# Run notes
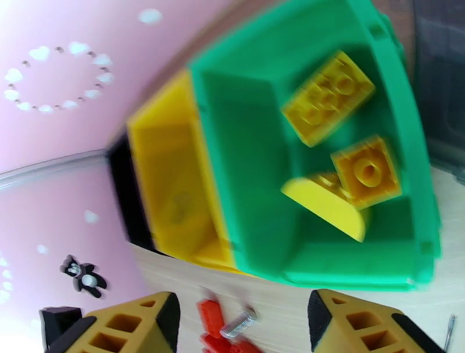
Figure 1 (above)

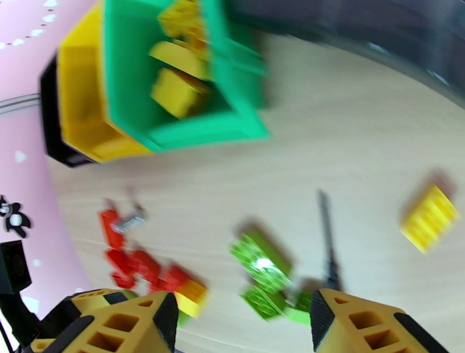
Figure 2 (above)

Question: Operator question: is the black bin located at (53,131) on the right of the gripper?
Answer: No.

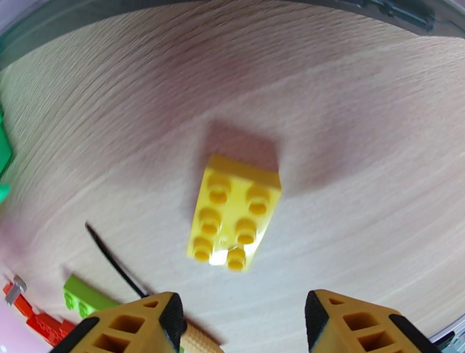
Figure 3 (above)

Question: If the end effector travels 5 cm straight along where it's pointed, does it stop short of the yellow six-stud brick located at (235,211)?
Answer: No.

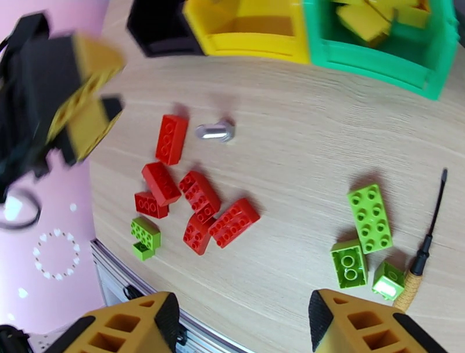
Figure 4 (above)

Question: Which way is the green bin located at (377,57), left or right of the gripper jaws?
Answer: Right.

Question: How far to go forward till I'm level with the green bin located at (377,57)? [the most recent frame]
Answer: 12 cm.

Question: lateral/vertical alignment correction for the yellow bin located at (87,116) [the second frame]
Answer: Left by 20 cm, up by 4 cm.

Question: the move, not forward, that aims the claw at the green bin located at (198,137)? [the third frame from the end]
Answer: Left by 4 cm, up by 3 cm.

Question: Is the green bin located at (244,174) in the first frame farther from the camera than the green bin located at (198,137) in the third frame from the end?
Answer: No.

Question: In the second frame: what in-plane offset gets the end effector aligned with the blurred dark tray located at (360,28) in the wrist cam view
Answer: Right by 6 cm, up by 11 cm.

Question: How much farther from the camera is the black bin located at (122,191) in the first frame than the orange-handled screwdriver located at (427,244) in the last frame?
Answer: 15 cm.

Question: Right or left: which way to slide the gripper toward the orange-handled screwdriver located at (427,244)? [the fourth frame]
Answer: Right.

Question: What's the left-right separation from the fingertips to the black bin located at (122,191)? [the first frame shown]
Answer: Left by 18 cm.

